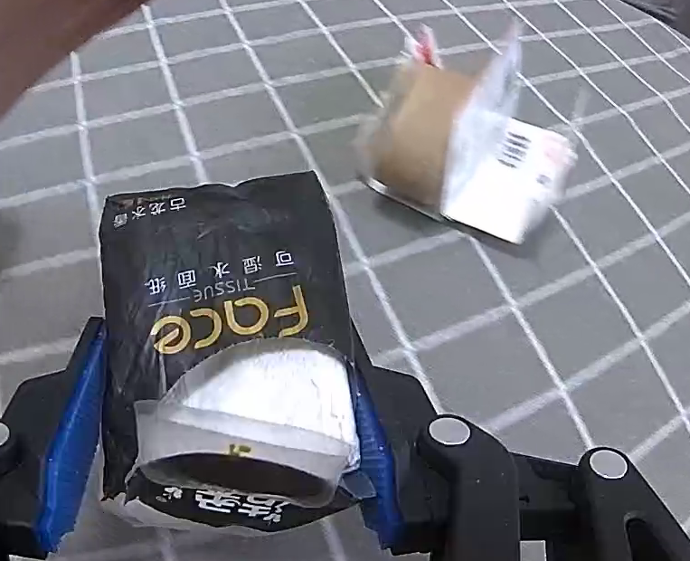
The image puts the black tissue pack located at (229, 295) at a depth of 0.103 meters.
The image puts the table located at (626, 295) at a depth of 0.187 meters.
The image puts point (282, 4) at a depth of 0.262 meters.
The image puts point (296, 294) at a depth of 0.104 meters.
The image puts point (653, 97) at a depth of 0.258 meters.
The image puts point (165, 423) at a depth of 0.091 meters.
Taking depth into account, the table located at (626, 295) and the black tissue pack located at (229, 295) are 0.152 meters apart.
